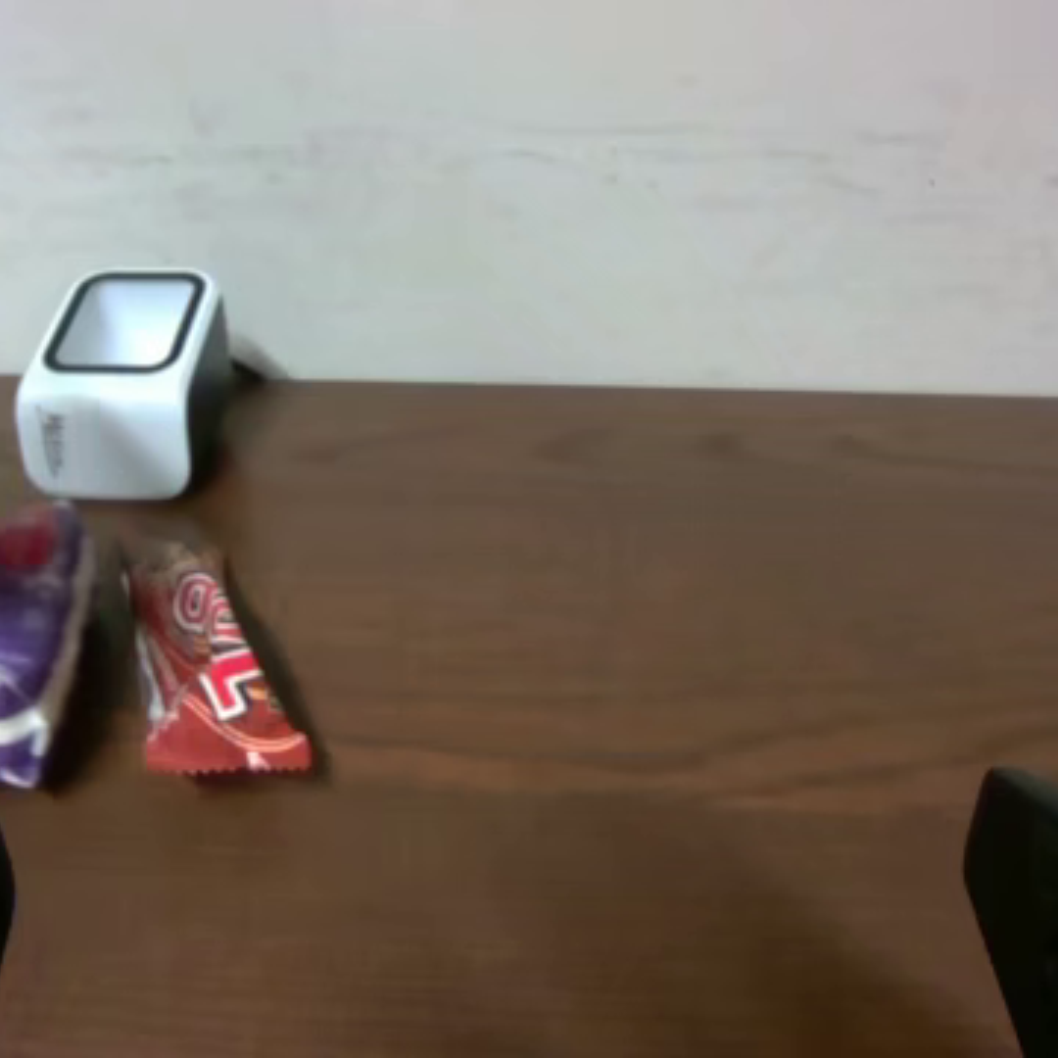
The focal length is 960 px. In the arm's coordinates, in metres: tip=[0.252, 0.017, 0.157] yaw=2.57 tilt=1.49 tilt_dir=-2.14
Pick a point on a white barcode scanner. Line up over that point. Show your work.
White barcode scanner: pixel (127, 377)
Spot straight below the gripper: below the picture
Gap right in the picture ~ -0.169 m
Gap up in the picture ~ 0.372 m
Picture right, in the arm's axes = (cos(yaw), sin(yaw)) = (cos(2.57), sin(2.57)) = (-0.841, 0.541)
Picture up, in the arm's axes = (-sin(yaw), cos(yaw)) = (-0.541, -0.841)
Move = gap right * picture right + gap up * picture up = -0.169 * (-0.841, 0.541) + 0.372 * (-0.541, -0.841) = (-0.059, -0.404) m
Target = tip + move = (0.252, 0.017) + (-0.059, -0.404) = (0.193, -0.387) m
Length of the move = sqrt((-0.059)**2 + (-0.404)**2) = 0.408 m
Lined up before moving (within 0.02 m)? 0.408 >= 0.02, so no
